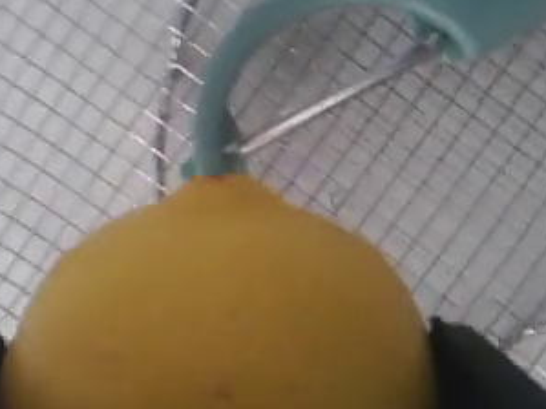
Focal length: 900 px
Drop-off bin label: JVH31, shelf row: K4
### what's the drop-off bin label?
The drop-off bin label is JVH31.

### Distance of the lemon at column 218, row 391 from the lens?
9 centimeters

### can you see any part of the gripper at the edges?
Yes, dark bits near the bottom corners.

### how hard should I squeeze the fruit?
Use a gentle, steady grip so it doesn't bruise or slip.

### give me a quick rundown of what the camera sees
A big yellow-orange thing that looks like a lemon fills the bottom of the frame. Behind it is a curved teal plastic tool with a thin metal strip across it, probably a peeler. Both are in front of a wire mesh with a pale surface showing through.

